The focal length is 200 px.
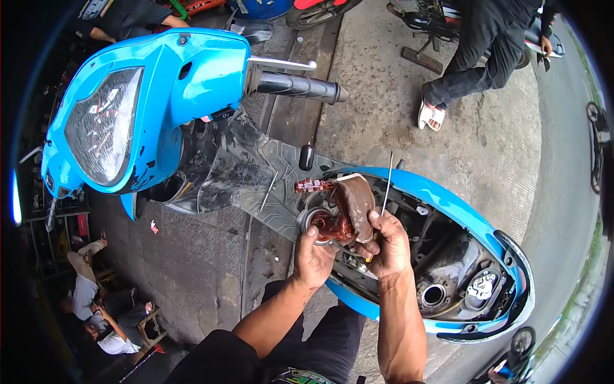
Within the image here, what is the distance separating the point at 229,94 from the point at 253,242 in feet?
3.514

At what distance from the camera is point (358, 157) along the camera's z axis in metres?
1.089

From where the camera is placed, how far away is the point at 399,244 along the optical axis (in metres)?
0.266

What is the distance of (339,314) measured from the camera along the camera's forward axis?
642 millimetres

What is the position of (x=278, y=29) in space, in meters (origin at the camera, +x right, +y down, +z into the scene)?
(-0.266, -1.126, 1.013)

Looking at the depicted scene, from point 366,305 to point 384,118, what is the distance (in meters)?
0.978

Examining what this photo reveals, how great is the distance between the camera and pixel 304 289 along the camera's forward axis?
0.320m

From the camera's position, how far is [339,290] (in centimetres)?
50.5

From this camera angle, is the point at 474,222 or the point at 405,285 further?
the point at 474,222

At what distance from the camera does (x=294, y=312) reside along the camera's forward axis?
32.2 centimetres

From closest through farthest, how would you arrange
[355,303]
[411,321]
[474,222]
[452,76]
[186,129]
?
[411,321], [186,129], [474,222], [355,303], [452,76]

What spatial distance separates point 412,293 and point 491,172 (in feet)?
4.243

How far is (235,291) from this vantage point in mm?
1144

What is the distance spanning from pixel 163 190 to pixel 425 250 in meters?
0.827

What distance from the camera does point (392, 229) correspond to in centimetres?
27.2

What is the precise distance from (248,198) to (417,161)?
94.5 centimetres

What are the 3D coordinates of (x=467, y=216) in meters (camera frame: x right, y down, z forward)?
(0.397, 0.066, 0.402)

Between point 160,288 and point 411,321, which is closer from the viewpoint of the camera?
point 411,321

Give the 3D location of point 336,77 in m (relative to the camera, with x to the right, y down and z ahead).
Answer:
(0.123, -0.685, 1.046)

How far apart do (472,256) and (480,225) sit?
8.8cm

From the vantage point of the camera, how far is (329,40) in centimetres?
104.8

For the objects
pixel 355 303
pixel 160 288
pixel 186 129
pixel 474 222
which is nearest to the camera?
pixel 186 129

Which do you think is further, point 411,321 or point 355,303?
point 355,303
